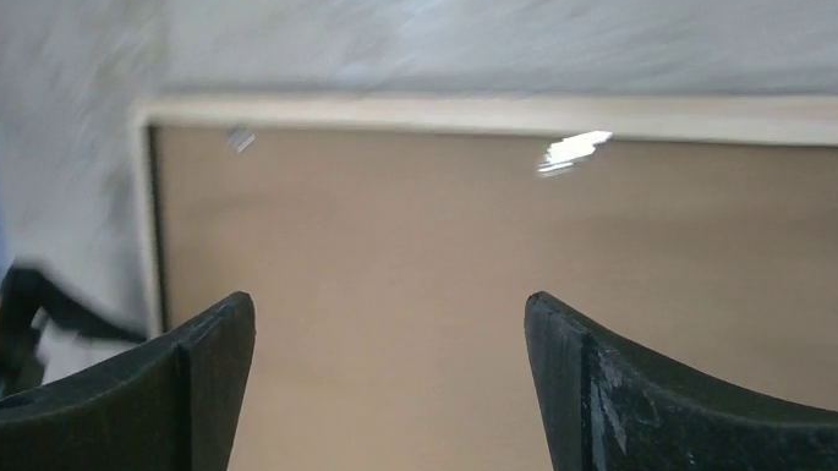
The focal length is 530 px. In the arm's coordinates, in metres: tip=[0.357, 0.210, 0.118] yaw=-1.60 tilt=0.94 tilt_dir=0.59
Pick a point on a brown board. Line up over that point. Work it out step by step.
Brown board: at (390, 236)
Going straight down, the gripper lands at: (540, 250)
Error right in the image ≈ -0.081 m
Error up in the image ≈ -0.001 m
Image right, in the arm's axes = (cos(yaw), sin(yaw)) = (cos(-1.60), sin(-1.60)) = (-0.029, -1.000)
Image up, in the arm's axes = (-sin(yaw), cos(yaw)) = (1.000, -0.029)
Move = error right · image right + error up · image up = -0.081 · (-0.029, -1.000) + (-0.001) · (1.000, -0.029) = (0.001, 0.081) m
New position = tip + move = (0.357, 0.210) + (0.001, 0.081) = (0.358, 0.291) m
Distance to move = √(0.001² + 0.081²) = 0.081 m
Already lined up (within 0.02 m)? 0.081 ≥ 0.02, so no
